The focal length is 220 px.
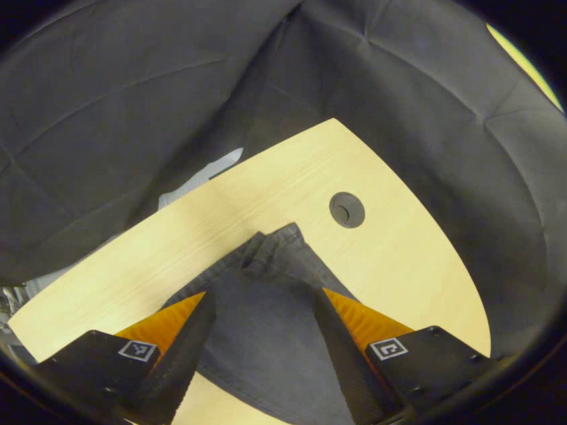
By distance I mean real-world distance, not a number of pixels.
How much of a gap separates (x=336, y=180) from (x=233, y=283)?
193 mm

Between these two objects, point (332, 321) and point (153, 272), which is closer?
point (332, 321)

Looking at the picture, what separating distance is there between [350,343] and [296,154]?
254mm

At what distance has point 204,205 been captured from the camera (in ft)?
0.743

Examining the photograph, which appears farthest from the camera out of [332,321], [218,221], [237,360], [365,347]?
[218,221]

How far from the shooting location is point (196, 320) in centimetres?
9.9

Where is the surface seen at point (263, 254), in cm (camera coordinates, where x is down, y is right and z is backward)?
(5.0, -2.0, -22.3)

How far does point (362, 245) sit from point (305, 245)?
7.9 centimetres

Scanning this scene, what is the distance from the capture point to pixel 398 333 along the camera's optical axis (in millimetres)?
78

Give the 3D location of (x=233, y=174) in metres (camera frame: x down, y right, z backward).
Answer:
(-0.051, -0.059, -0.248)

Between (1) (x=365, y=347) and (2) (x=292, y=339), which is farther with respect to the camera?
(2) (x=292, y=339)

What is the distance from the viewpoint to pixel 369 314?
0.332ft

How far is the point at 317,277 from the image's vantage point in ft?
0.745

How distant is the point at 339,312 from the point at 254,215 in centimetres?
15.7

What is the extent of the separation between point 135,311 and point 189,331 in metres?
0.143

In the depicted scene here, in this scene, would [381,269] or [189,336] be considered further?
[381,269]

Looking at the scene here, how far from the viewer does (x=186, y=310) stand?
0.106 m

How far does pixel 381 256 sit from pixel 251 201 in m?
0.185

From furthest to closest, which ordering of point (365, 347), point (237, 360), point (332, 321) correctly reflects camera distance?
point (237, 360) → point (332, 321) → point (365, 347)

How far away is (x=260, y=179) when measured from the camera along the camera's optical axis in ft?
0.834

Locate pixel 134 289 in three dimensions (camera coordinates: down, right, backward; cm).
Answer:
(9.5, -15.2, -17.2)

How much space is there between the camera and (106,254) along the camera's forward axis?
174 mm

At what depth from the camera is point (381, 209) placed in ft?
0.933
